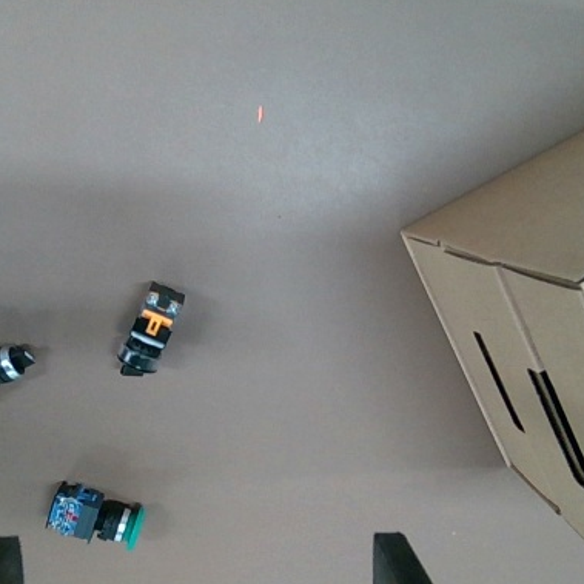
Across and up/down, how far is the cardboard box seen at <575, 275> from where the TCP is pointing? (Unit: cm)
Shift it 15.4 cm right and 7.1 cm up.

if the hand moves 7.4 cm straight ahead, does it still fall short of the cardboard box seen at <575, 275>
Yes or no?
yes

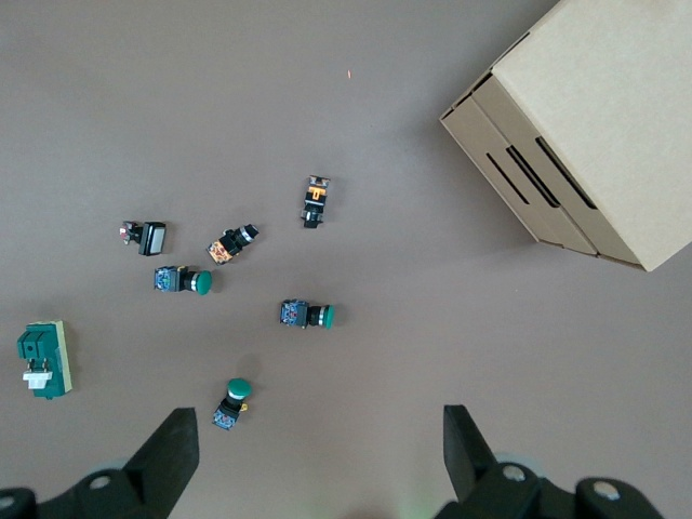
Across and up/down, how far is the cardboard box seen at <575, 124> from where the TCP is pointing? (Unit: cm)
Shift it 21.6 cm right and 15.7 cm up.

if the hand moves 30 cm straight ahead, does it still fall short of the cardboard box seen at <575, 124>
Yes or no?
no

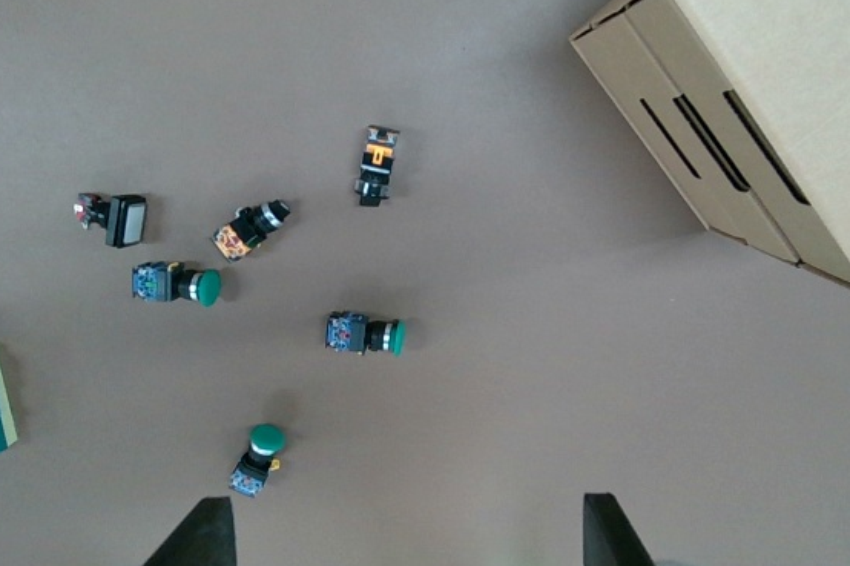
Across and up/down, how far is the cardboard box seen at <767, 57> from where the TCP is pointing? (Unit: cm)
Shift it 19.2 cm right and 17.0 cm up.

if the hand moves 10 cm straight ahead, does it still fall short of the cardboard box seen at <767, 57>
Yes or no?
yes

